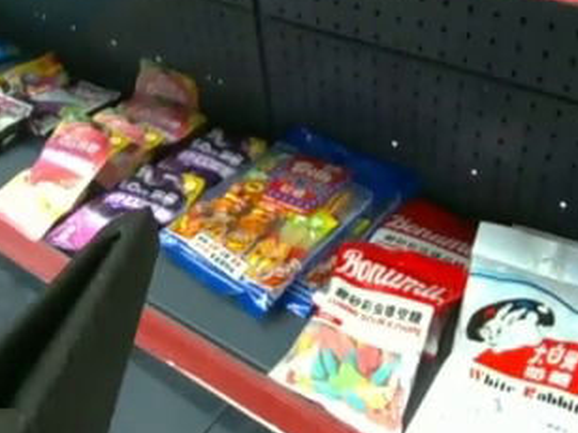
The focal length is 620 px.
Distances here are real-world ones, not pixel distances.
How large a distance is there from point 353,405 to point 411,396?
0.050 m

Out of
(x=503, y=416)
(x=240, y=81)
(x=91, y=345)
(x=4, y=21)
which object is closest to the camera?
(x=91, y=345)

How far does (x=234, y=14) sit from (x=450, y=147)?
11.73 inches

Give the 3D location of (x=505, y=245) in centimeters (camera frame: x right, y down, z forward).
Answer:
(19.8, 2.7, 55.0)

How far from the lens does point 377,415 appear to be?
49.1 cm

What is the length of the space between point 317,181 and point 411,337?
0.235 metres

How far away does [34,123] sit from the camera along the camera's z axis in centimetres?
88.4

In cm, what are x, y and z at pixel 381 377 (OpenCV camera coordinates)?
(7.8, 13.5, 50.6)

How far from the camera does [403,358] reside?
50.9 centimetres

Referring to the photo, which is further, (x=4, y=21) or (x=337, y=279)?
(x=4, y=21)

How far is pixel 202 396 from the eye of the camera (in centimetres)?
98.0

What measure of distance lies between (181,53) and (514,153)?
462mm

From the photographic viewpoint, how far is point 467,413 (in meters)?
0.474

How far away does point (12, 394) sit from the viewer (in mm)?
87

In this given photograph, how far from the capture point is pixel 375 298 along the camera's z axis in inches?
21.58

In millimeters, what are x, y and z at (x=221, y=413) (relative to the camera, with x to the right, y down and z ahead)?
(-102, 305, 956)

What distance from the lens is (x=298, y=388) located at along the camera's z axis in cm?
52.4

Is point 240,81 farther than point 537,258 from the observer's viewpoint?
Yes

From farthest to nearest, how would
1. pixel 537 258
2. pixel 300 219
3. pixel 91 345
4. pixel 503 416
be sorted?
pixel 300 219 → pixel 537 258 → pixel 503 416 → pixel 91 345

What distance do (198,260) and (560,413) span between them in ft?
1.170

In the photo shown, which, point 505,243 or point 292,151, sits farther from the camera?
point 292,151

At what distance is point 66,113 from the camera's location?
909 millimetres

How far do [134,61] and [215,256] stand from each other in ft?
1.405
